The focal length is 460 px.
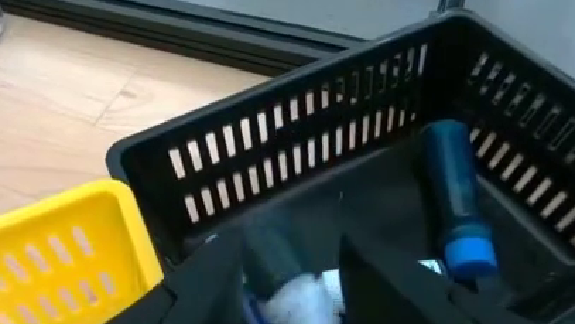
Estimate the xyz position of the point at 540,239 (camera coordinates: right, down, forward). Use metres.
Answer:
(0.098, 0.030, 0.186)

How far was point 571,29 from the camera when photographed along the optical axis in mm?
1725

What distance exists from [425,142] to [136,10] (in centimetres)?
17.3

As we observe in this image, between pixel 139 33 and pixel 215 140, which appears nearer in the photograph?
pixel 215 140

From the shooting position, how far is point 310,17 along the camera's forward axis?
174.1 centimetres

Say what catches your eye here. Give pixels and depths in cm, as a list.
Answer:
- black basket [384, 135]: 21.1 cm
- blue tube [452, 198]: 18.2 cm

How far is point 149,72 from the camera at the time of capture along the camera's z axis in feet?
0.813

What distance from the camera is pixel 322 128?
0.620ft

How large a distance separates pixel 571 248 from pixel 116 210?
165 millimetres

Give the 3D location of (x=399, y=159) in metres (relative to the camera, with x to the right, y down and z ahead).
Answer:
(0.050, -0.001, 0.211)

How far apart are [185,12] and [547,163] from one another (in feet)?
0.629

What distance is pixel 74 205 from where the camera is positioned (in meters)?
0.128

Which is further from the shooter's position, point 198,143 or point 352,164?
point 352,164

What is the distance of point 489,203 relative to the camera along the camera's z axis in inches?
7.73

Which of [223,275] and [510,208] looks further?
[510,208]

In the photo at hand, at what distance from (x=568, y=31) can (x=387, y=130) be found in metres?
1.832

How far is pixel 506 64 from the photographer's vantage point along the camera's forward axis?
0.185 m

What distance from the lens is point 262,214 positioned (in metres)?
0.191
